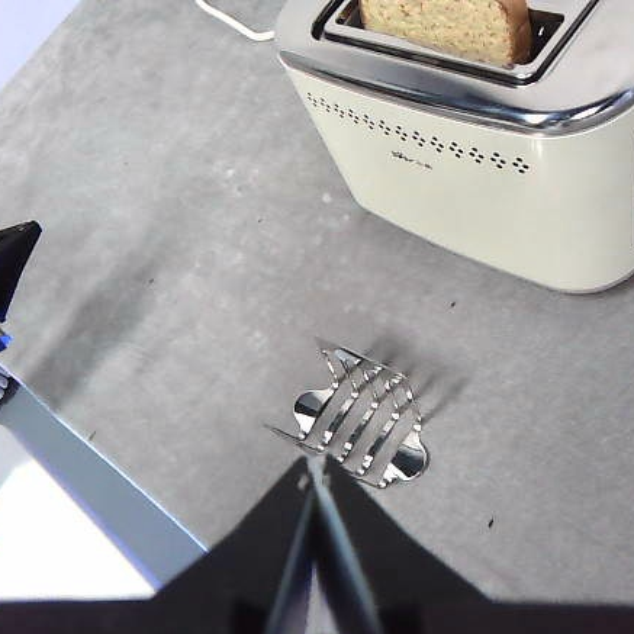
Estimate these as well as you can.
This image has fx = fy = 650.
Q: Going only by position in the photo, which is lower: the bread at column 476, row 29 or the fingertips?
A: The fingertips are lower in the photo.
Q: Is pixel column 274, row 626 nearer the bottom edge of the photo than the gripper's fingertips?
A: Yes.
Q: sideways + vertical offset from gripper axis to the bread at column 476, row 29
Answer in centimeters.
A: Go 8.5 cm to the right and 10.3 cm up.
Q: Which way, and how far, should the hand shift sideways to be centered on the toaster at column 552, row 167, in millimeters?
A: Best guess: 119 mm to the right.
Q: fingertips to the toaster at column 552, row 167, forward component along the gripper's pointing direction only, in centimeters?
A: That'd be 24.0 cm.
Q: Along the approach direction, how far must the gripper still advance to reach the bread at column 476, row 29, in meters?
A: Approx. 0.284 m.
